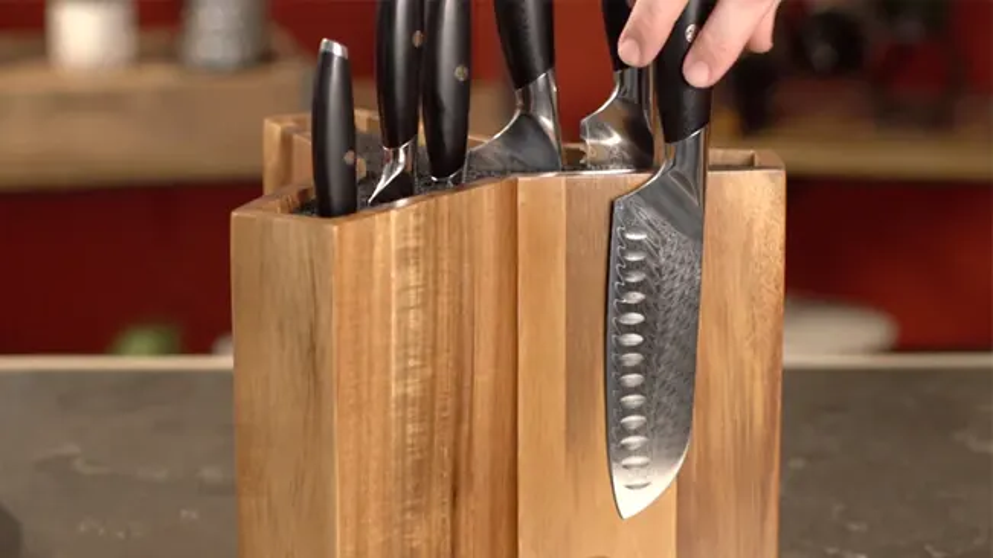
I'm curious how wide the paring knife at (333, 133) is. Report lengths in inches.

Just about 0.9 inches.

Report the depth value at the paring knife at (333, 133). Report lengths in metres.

The depth is 1.309 metres.

